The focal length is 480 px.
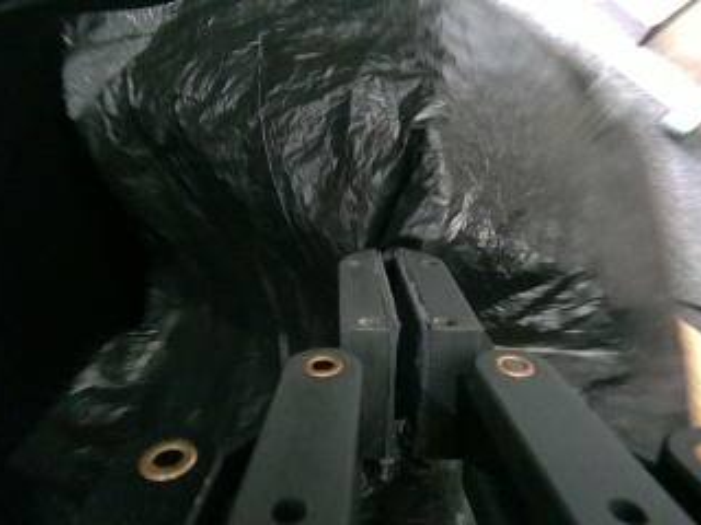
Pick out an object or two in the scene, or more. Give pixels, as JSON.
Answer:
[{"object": "liner", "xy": [342, 165]}]

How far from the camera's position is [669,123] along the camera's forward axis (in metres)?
1.349

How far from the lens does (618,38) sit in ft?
4.919

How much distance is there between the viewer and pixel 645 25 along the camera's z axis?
57.58 inches

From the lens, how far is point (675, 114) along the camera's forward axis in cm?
136.3

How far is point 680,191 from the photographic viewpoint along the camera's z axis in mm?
1291

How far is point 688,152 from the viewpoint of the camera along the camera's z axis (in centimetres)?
135.0
